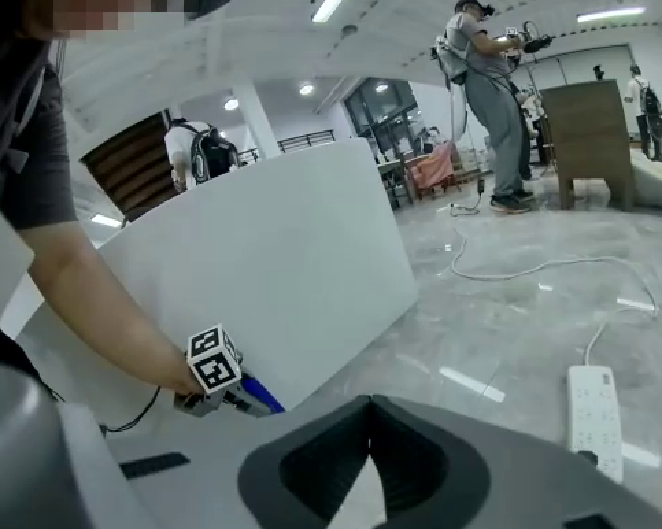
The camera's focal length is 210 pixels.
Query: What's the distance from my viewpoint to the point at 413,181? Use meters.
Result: That's 3.312 meters.
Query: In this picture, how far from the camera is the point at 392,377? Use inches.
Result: Estimated at 17.6 inches.
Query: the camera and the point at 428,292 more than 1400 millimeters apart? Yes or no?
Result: No.
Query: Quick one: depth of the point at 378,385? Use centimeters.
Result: That's 44.3 centimeters.
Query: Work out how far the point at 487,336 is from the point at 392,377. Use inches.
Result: Somewhere around 10.5 inches.
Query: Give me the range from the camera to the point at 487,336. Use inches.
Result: Somewhere near 15.9 inches.
